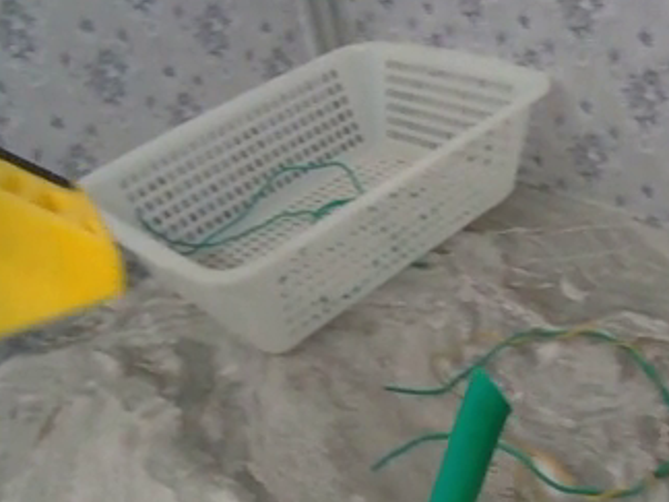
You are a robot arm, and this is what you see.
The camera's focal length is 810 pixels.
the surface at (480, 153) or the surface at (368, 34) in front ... surface at (480, 153)
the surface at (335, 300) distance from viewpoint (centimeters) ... 61
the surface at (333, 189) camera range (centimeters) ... 80
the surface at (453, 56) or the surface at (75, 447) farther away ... surface at (453, 56)
